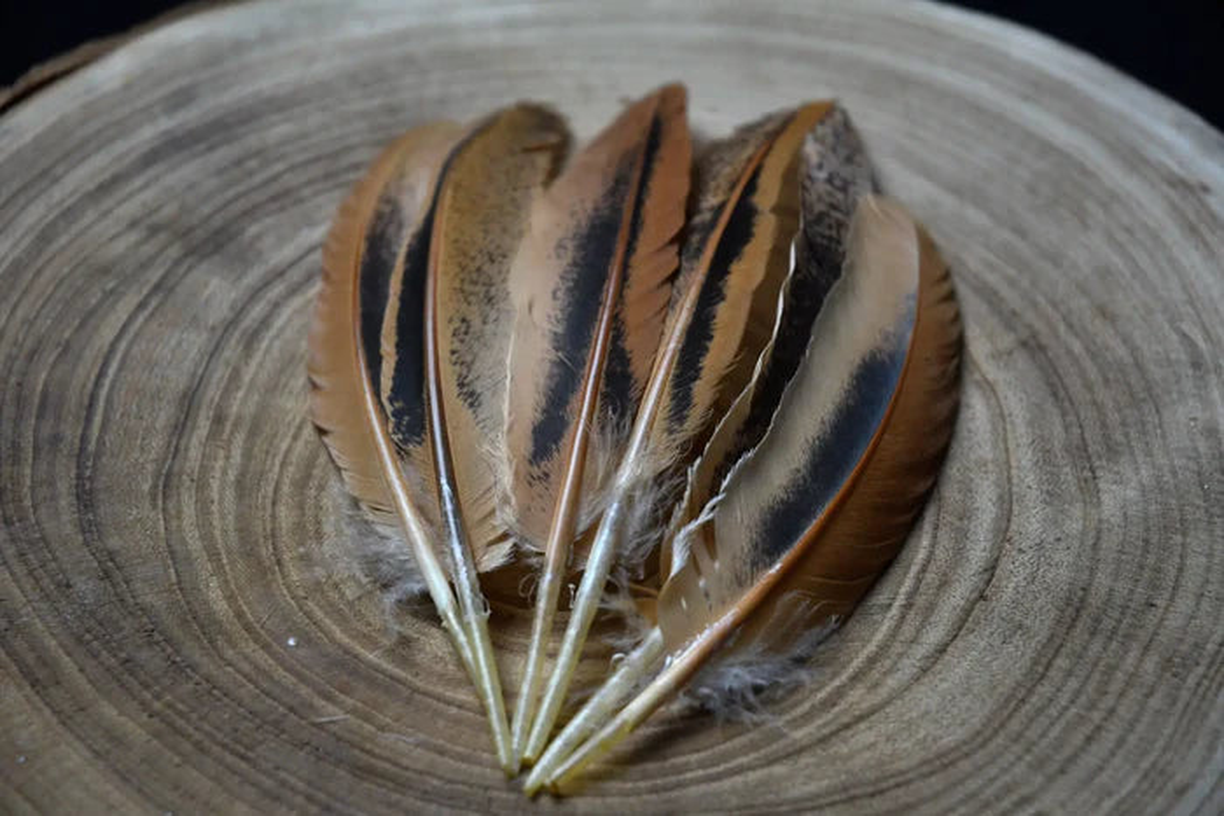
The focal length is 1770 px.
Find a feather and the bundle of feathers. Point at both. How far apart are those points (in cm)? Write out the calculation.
Feather: pixel (588, 332), depth ≈ 31.8 cm
Bundle of feathers: pixel (635, 395), depth ≈ 31.0 cm
Difference in the image plane ≈ 1.4 cm
Depth difference = 31.8 - 31.0 = 0.8 cm
Distance = √(difference in the image plane² + depth difference²) = √(1.4² + 0.8²) = 1.6 cm
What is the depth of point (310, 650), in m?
0.287
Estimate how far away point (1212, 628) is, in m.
0.287
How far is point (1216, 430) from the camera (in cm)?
31.2
